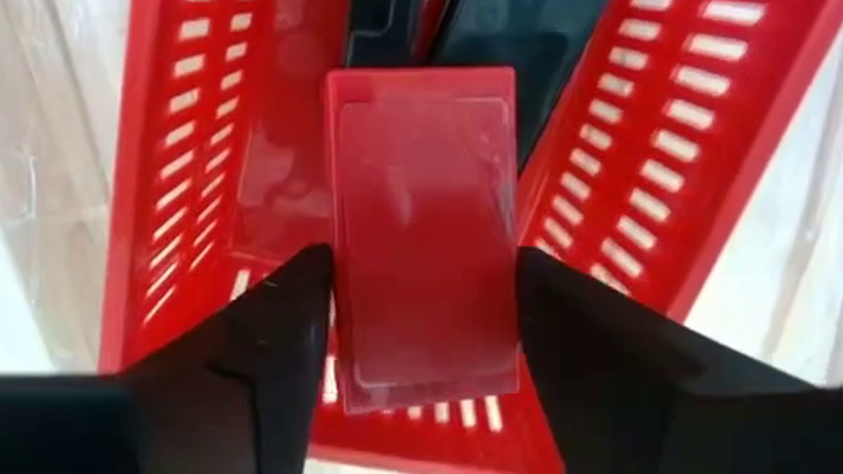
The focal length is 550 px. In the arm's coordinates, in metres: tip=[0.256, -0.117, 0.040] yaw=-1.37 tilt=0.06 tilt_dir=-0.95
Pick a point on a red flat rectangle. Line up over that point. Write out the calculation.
Red flat rectangle: pixel (424, 233)
Going straight down, the gripper lands at: (423, 269)
Gap right in the image ≈ -0.002 m
Gap up in the image ≈ 0.012 m
Image right, in the arm's axes = (cos(yaw), sin(yaw)) = (cos(-1.37), sin(-1.37)) = (0.199, -0.980)
Image up, in the arm's axes = (-sin(yaw), cos(yaw)) = (0.980, 0.199)
Move = gap right × image right + gap up × image up = -0.002 × (0.199, -0.980) + 0.012 × (0.980, 0.199) = (0.011, 0.004) m
Target = tip + move = (0.256, -0.117) + (0.011, 0.004) = (0.267, -0.113) m
Length of the move = √(0.011² + 0.004²) = 0.012 m
Lined up already (within 0.02 m)? 0.012 < 0.02, so yes
